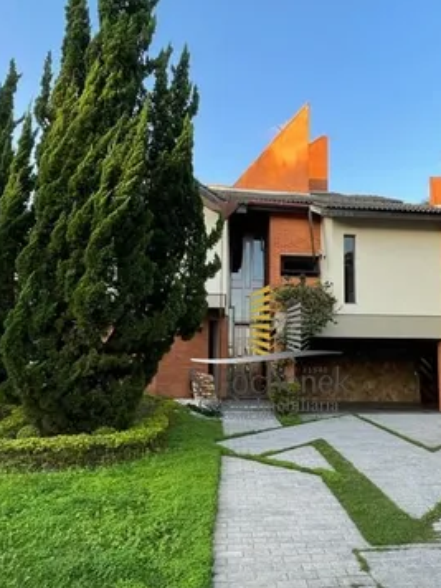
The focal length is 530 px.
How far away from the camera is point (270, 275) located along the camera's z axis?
53.9ft

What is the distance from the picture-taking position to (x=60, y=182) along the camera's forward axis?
771 cm

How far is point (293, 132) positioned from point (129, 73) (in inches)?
463

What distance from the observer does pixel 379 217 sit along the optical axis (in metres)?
16.2

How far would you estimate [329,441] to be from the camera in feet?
32.9

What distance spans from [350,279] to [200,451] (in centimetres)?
950

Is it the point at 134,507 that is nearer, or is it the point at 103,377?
the point at 134,507

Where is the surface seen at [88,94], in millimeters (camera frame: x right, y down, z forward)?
(-1802, -2722, 7979)

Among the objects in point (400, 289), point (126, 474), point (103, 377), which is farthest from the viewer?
point (400, 289)

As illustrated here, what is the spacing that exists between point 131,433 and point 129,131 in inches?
169

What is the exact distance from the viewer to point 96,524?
492 cm

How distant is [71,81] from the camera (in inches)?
343

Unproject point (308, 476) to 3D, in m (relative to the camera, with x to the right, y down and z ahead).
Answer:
(1.23, 2.56, 7.16)

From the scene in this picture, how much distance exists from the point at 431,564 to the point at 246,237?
1512cm

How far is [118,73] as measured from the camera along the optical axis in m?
8.27

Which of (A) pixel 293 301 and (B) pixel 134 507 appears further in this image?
(A) pixel 293 301

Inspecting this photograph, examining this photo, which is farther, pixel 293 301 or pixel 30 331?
pixel 293 301

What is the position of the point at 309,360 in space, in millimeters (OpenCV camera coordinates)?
(3133, 2367, 18264)

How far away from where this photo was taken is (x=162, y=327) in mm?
7919

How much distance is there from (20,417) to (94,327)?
248cm

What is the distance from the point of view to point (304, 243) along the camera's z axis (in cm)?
1657

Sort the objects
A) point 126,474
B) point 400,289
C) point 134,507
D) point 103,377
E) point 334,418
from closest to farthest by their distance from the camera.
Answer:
point 134,507, point 126,474, point 103,377, point 334,418, point 400,289

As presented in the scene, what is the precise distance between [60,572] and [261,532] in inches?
75.1
